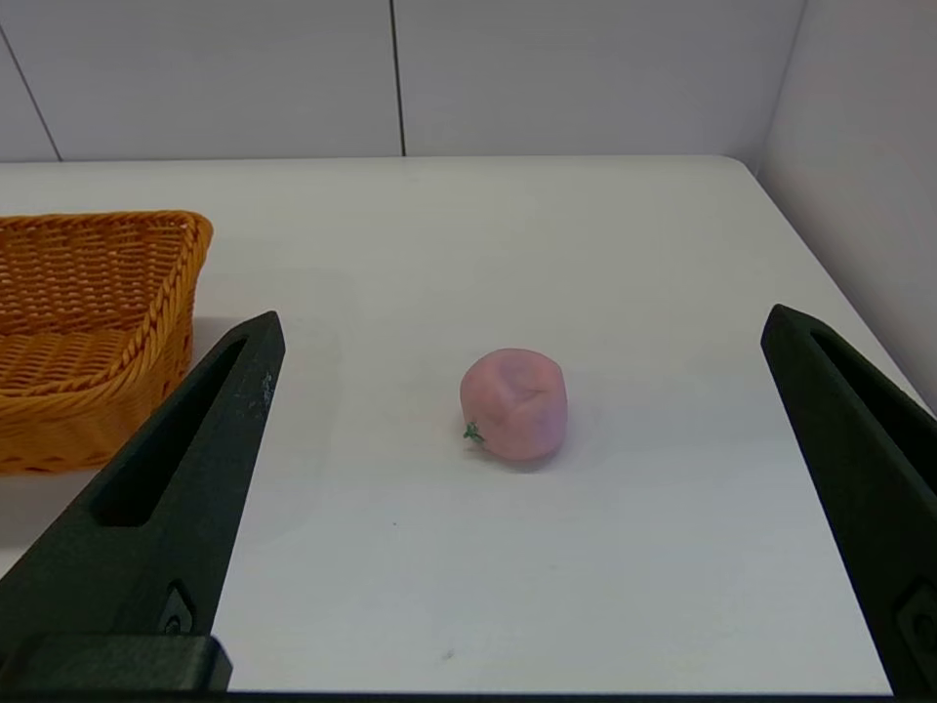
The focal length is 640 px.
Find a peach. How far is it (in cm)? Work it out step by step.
Position in the image: (512, 392)
Edge pixels: (513, 349), (513, 460)
Size in the image = 460 - 349 = 111 px
Physical size ≈ 6.8 cm
Distance from the camera = focal length × physical size / size in the image = 640 × 6.8 / 111 = 39.2 cm
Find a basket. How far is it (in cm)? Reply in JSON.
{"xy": [18, 315], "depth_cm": 49.8}
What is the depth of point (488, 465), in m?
0.394
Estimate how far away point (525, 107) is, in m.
0.678
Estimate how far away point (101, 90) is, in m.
0.686
